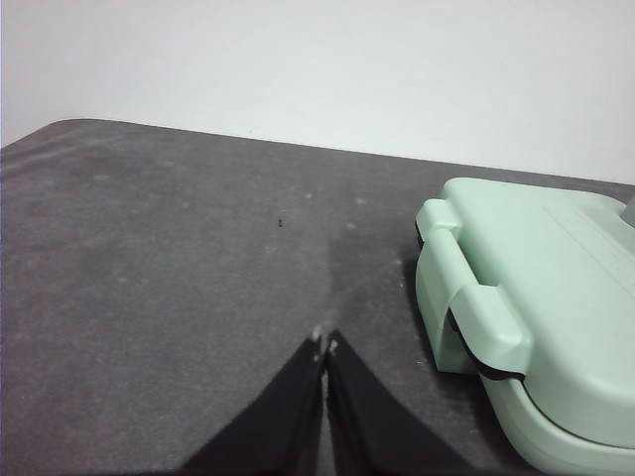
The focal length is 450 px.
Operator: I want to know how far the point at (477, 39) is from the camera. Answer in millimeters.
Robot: 651 mm.
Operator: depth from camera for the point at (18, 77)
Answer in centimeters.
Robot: 65.0 cm.
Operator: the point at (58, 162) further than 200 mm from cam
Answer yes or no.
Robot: Yes.
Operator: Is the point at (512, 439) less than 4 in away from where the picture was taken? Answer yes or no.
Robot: No.
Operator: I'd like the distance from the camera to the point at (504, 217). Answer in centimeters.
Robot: 33.2 cm.
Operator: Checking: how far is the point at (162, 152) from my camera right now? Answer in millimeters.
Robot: 606 mm.
